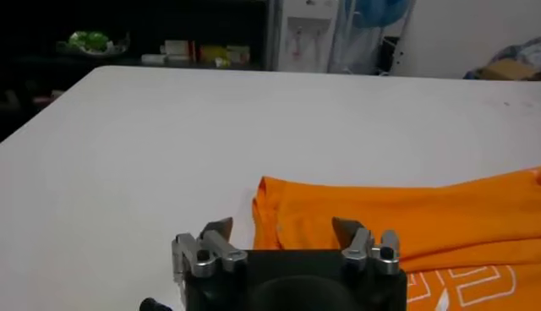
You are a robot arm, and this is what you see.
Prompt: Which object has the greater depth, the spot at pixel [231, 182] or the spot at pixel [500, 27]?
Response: The spot at pixel [500, 27]

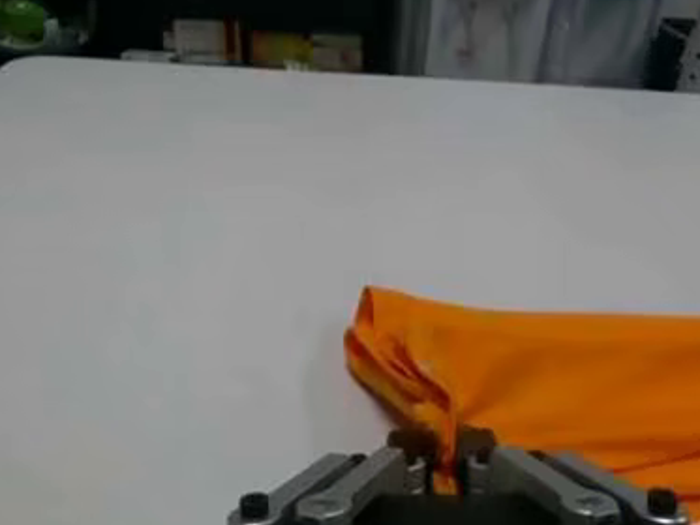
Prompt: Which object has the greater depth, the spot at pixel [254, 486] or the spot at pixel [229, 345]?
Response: The spot at pixel [229, 345]

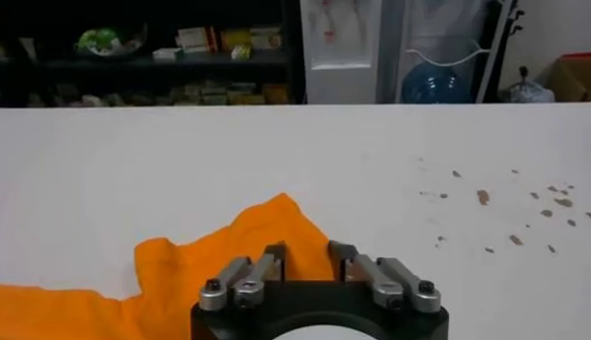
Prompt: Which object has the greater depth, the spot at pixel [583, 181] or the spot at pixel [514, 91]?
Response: The spot at pixel [514, 91]

